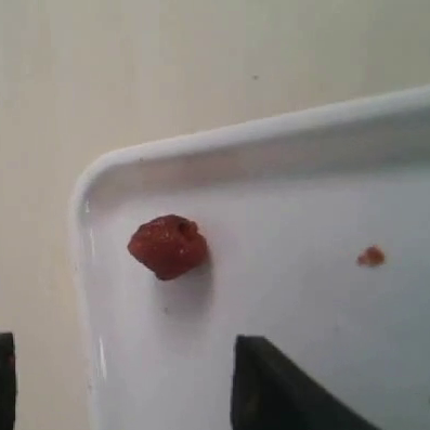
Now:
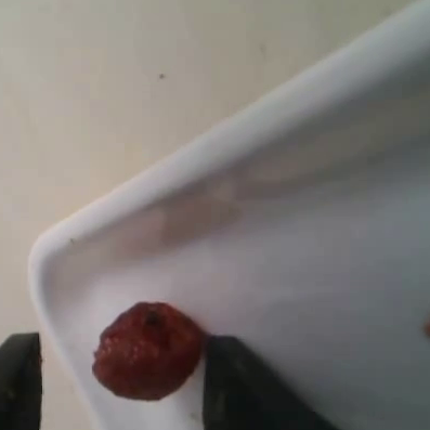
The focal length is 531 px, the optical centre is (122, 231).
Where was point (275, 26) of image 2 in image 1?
[342, 72]
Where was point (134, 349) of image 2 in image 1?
[170, 236]
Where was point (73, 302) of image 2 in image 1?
[105, 210]
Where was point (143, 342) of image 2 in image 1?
[178, 234]
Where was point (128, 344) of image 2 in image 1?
[165, 233]
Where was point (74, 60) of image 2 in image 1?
[194, 44]
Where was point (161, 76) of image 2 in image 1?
[255, 77]
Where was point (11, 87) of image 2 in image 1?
[129, 44]
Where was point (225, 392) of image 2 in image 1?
on the gripper
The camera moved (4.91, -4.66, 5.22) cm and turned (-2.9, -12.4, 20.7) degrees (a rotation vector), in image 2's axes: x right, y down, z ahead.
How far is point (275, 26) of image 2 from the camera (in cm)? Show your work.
Same point in image 1: (342, 72)
Lens distortion: small
Corrected for the turn = (342, 72) rotated by (2.9, 12.4, -20.7) degrees = (407, -76)
Parallax in x = 407 - 275 = 132 px
Pixels from centre = 407 - 122 = 285 px
Depth = (focal length * move right - pixels from centre * move ahead) / parallax = (531 * 4.91 - 285 * 5.22) / 132 = (2607.21 - 1487.7) / 132 = 1119.51 / 132 = 8.5 cm
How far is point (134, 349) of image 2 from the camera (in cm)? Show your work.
Same point in image 1: (170, 236)
Lens distortion: small
Corrected for the turn = (170, 236) rotated by (2.9, 12.4, -20.7) degrees = (281, 170)
Parallax in y = 170 - 349 = -179 px
Pixels from centre = 170 - 231 = -61 px
Depth = (focal length * move down - pixels from centre * move ahead) / parallax = (531 * (-4.66) - (-61) * 5.22) / (-179) = (-2474.46 - (-318.42)) / (-179) = -2156.04 / (-179) = 12.0 cm
